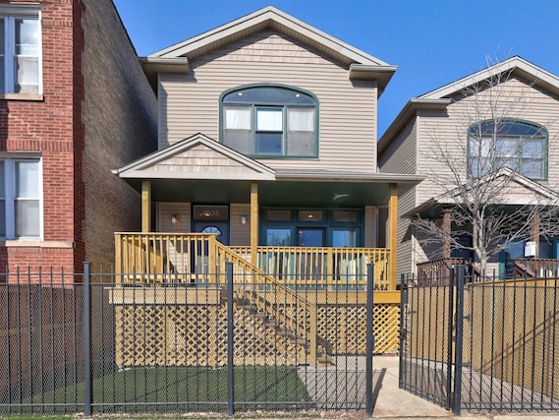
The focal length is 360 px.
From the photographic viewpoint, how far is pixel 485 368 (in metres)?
7.03

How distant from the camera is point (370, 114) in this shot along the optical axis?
11142mm

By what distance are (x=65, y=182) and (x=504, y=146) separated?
12.5 m

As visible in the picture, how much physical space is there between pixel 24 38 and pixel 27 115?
1.73 m

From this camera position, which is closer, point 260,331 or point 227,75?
point 260,331

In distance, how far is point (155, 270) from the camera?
290 inches

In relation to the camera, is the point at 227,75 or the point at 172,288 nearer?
the point at 172,288

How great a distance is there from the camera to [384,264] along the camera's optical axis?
357 inches

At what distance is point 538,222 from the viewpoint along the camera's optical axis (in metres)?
10.0

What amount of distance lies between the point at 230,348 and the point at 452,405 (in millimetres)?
3271

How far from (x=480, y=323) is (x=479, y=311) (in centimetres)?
23

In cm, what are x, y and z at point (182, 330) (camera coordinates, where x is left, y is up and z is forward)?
(205, -252, 745)

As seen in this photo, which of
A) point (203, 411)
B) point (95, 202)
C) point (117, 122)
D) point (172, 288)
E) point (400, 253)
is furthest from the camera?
point (400, 253)

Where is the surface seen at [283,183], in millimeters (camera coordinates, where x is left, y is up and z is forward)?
(-96, 678, 9130)

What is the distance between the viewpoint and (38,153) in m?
7.39

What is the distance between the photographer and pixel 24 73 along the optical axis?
7.48m

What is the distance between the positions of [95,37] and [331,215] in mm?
8141

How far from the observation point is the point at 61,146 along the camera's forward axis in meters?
7.40

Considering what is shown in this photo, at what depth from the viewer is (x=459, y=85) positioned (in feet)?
37.7

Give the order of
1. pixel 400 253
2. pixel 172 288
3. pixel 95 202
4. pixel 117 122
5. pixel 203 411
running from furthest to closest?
pixel 400 253 > pixel 117 122 > pixel 95 202 > pixel 172 288 > pixel 203 411

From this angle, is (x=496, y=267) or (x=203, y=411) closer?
(x=203, y=411)

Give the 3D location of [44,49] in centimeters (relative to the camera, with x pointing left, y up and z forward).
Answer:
(494, 337, 738)

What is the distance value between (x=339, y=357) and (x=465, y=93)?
30.3ft
